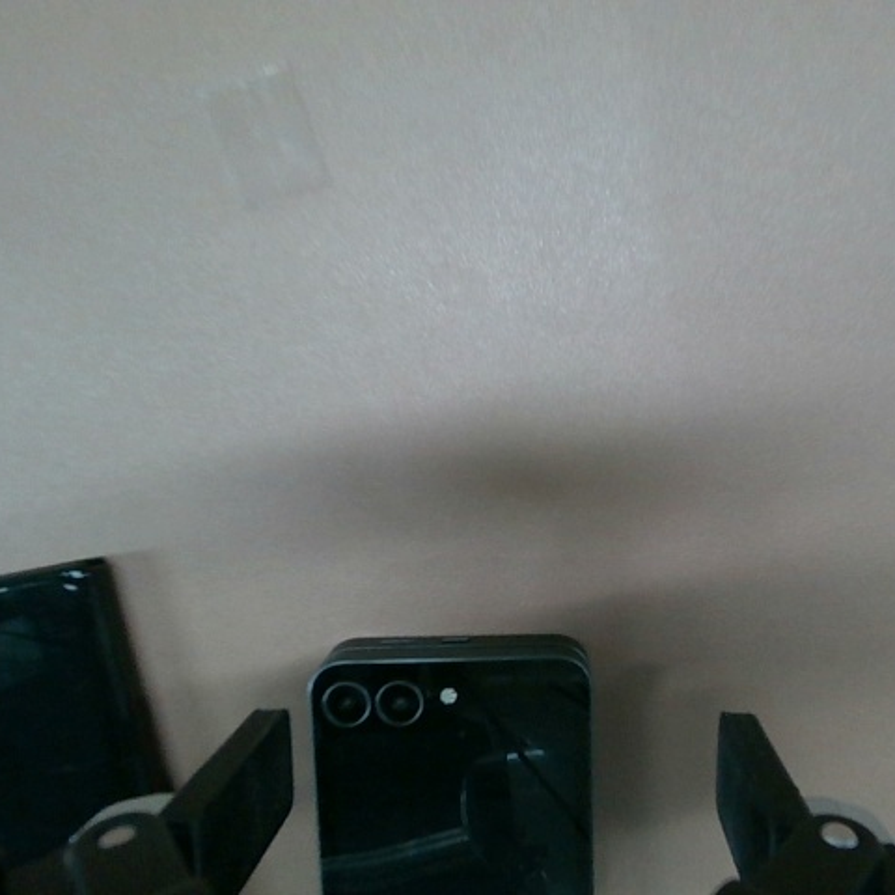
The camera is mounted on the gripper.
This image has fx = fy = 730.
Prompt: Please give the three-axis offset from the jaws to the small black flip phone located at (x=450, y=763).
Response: 1.4 cm to the left, 1.3 cm down and 0.9 cm forward

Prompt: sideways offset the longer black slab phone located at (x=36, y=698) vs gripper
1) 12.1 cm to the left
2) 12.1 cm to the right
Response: 1

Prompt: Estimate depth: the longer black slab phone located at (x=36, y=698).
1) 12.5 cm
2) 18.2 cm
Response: 2

